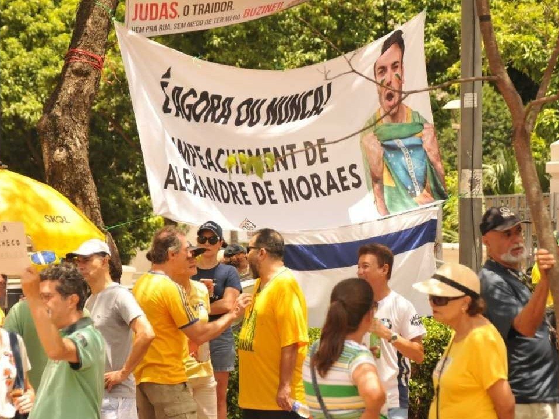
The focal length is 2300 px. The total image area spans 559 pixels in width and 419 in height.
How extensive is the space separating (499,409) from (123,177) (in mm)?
48263

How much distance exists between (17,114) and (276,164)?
33132 millimetres

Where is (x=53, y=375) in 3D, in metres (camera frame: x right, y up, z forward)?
(-1.11, -0.81, 11.29)

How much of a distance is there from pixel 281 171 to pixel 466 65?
5.71ft

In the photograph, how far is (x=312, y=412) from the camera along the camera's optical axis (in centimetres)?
1089

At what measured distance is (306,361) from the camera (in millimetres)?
11023

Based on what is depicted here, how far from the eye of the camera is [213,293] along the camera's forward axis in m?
18.1

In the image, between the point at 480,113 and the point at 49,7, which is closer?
the point at 480,113

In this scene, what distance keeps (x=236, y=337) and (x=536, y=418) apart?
8383 mm

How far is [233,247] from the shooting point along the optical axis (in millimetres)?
20081

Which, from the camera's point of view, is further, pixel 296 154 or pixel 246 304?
pixel 296 154

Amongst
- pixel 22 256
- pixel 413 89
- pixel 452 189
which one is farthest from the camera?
pixel 452 189

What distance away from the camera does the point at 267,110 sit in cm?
1919

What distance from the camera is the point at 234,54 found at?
4732 centimetres

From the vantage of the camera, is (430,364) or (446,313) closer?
(446,313)

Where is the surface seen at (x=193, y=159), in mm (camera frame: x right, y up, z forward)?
(-711, 414, 18896)

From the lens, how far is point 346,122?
19.1m

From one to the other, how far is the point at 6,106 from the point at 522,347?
3949cm

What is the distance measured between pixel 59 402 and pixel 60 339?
51 cm

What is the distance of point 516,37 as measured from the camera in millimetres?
43627

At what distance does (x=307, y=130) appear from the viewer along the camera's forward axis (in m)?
19.1

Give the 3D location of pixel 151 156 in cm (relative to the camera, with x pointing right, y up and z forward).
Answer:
(-104, 43, 1866)

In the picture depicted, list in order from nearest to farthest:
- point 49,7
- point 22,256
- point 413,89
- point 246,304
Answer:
point 22,256 → point 246,304 → point 413,89 → point 49,7
